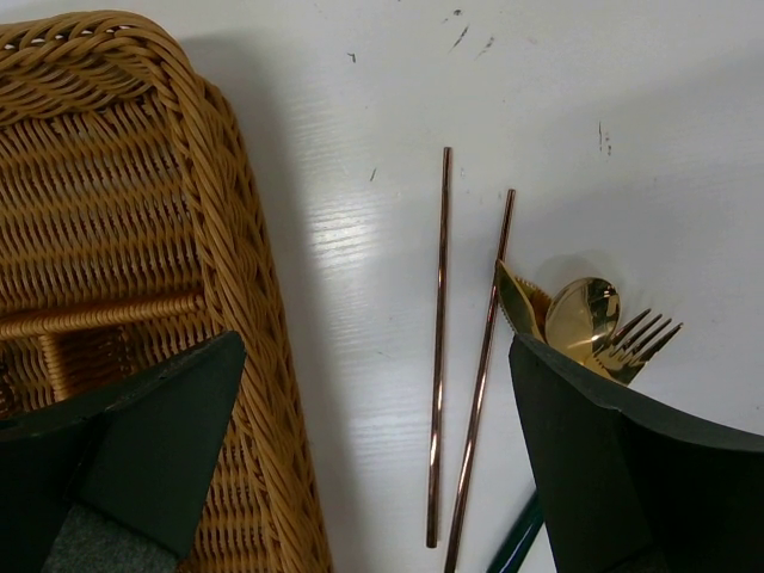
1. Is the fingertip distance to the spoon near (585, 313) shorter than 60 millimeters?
No.
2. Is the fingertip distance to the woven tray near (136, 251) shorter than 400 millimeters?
Yes.
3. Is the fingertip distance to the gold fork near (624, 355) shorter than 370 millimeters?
Yes.
